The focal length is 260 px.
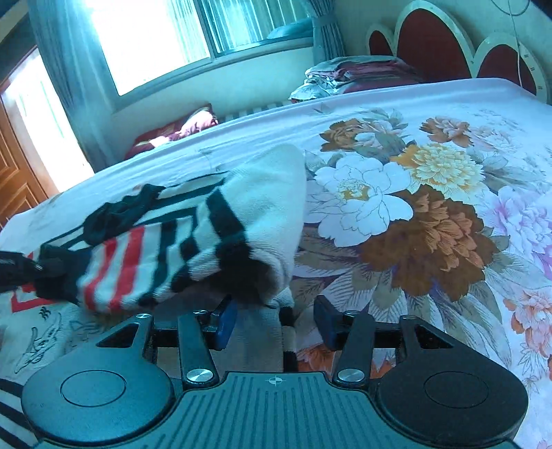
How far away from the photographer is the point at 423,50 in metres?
0.914

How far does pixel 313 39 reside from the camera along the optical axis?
141.3 cm

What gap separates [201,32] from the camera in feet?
4.531

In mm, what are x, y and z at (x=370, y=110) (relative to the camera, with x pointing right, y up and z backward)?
(171, 232, -404)

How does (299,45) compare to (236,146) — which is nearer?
(236,146)

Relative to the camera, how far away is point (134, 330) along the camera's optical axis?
7.7 centimetres

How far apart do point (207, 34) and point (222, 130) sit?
1564 mm

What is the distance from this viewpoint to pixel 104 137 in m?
1.579

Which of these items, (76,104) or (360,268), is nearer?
(360,268)

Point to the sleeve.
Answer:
[166,249]

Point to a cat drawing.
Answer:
(38, 345)

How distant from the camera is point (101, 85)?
4.524 feet

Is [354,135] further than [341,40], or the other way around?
[341,40]

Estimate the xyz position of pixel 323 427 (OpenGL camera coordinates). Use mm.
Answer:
(9, -37, -40)

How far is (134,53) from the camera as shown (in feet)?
4.558

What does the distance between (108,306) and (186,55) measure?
2.044 meters

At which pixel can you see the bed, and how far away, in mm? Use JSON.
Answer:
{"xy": [431, 214], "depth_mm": 199}

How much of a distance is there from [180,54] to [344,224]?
2040mm

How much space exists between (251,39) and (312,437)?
2170 millimetres

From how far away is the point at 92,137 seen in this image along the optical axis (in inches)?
58.04
